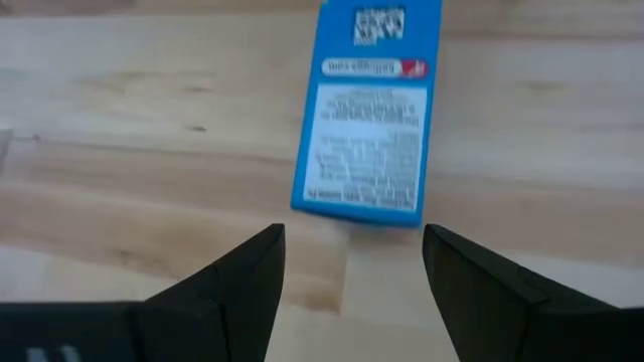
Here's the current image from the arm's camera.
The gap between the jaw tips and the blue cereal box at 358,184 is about 18 millimeters.
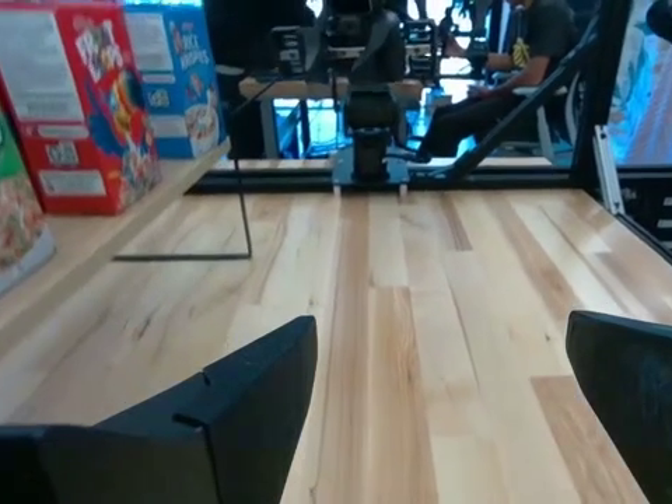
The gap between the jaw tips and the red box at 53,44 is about 272 millimeters.
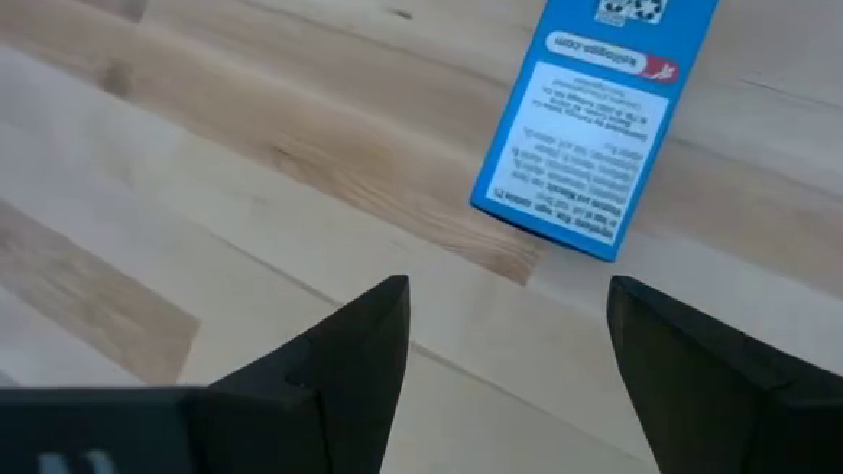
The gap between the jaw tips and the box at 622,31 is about 77 millimeters.
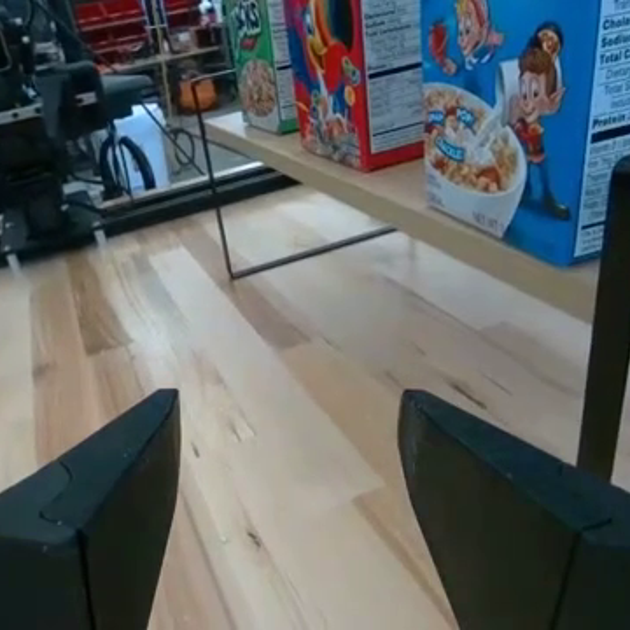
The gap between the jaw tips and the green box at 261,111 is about 318 millimeters.
